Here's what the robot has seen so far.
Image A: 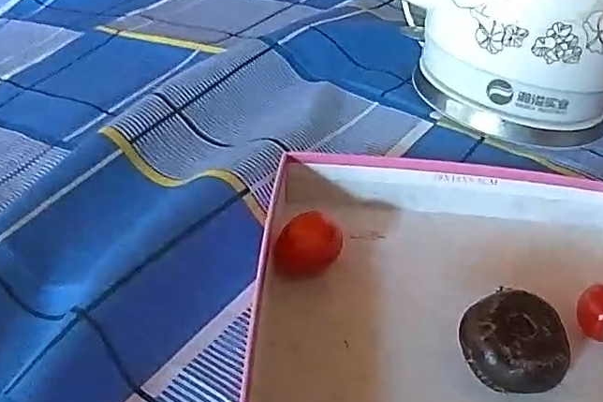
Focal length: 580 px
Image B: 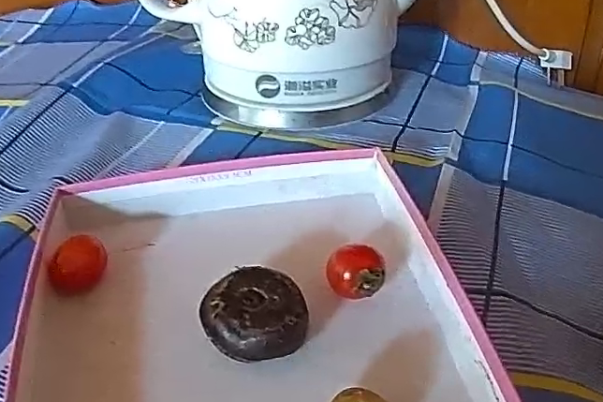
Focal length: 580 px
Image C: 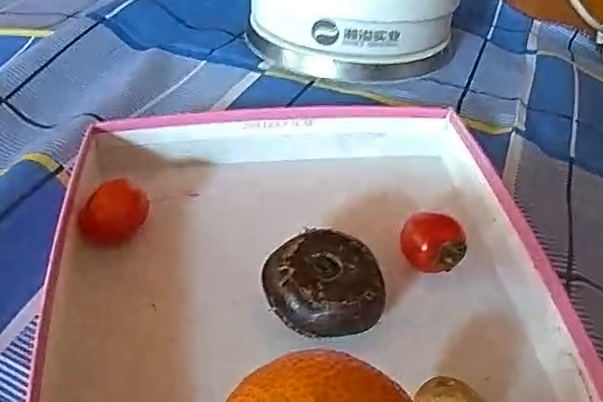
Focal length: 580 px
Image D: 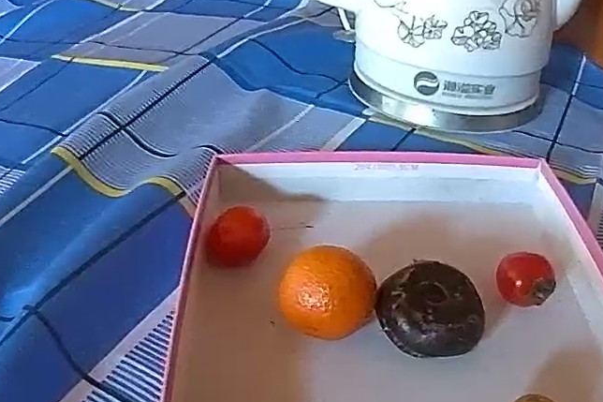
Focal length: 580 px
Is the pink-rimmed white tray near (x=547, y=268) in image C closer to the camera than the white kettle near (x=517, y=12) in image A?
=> Yes.
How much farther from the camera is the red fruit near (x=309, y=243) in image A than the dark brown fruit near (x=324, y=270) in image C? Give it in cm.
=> 4 cm.
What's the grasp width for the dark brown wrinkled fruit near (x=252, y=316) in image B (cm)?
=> 5 cm.
